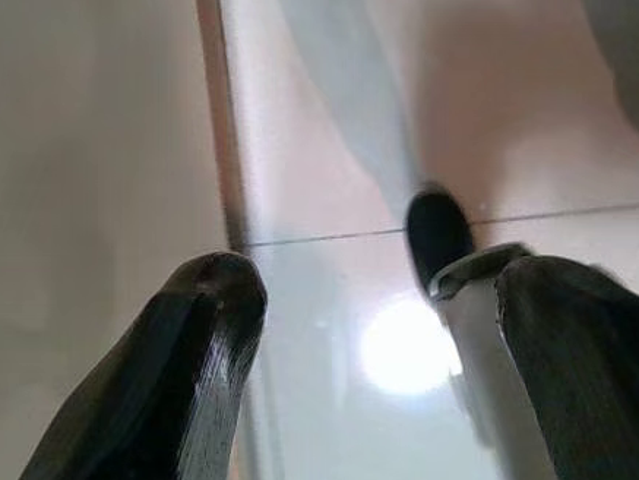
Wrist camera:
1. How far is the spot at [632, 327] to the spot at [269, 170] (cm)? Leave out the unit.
56.7
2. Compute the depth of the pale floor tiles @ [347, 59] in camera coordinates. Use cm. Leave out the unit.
59.2
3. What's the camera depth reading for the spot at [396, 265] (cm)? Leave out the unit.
62.9
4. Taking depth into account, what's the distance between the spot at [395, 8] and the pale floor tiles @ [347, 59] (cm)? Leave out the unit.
6.9
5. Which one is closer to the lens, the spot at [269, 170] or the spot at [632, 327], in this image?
spot at [632, 327]
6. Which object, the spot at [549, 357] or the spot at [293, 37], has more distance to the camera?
spot at [293, 37]
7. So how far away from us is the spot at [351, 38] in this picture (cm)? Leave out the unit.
58.7
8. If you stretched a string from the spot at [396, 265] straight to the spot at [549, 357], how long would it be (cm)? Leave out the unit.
54.7
